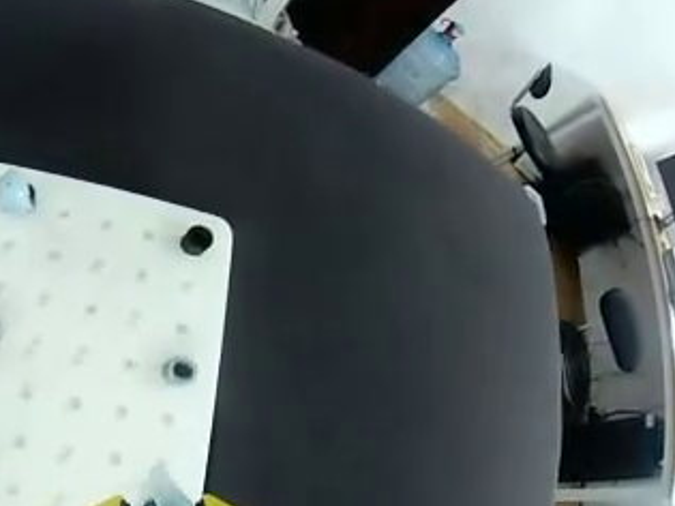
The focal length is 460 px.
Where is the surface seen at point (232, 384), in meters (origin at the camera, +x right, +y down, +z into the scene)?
(-0.047, 0.060, 0.197)

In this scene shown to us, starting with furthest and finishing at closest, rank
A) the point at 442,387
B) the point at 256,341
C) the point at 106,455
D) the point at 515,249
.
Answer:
the point at 515,249 > the point at 442,387 > the point at 256,341 > the point at 106,455

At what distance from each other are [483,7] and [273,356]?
1.89 m

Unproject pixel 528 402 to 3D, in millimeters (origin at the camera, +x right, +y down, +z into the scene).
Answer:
(177, 116, 363)

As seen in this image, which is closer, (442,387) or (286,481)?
(286,481)

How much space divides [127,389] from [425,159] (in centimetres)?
29.5

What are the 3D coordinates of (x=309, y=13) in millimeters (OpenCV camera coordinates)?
(-26, -803, 1387)

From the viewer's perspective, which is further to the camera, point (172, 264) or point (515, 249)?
point (515, 249)

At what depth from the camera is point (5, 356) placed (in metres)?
0.14

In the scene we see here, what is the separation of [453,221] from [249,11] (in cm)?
123.5

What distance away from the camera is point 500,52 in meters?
1.79

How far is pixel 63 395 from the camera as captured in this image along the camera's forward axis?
144 millimetres

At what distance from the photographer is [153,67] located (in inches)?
9.35

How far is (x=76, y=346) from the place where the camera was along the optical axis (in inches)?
6.08

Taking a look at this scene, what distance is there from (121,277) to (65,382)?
52 millimetres

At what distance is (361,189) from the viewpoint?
302mm

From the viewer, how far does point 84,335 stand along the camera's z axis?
0.16 metres

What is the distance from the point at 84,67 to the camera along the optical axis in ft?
0.69

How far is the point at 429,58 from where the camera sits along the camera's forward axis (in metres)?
1.48

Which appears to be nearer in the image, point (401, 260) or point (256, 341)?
point (256, 341)

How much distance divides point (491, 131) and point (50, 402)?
236.6 cm

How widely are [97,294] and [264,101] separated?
169 mm

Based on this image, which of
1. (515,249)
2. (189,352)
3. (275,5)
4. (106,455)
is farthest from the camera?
(275,5)
